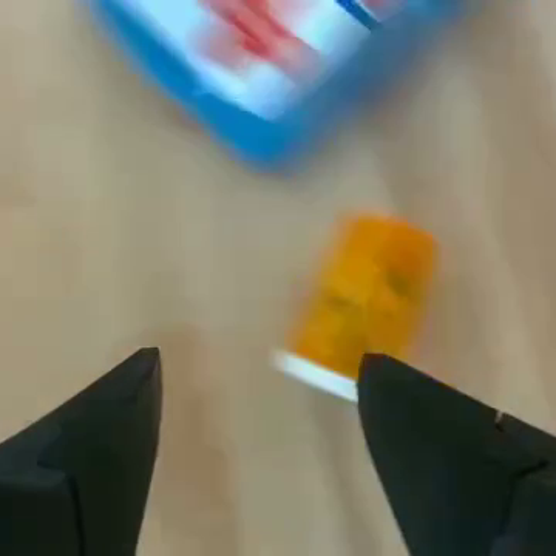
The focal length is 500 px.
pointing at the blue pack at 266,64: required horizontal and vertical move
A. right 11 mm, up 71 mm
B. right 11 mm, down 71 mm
A
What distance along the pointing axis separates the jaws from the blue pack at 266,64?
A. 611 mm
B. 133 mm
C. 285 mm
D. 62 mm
B
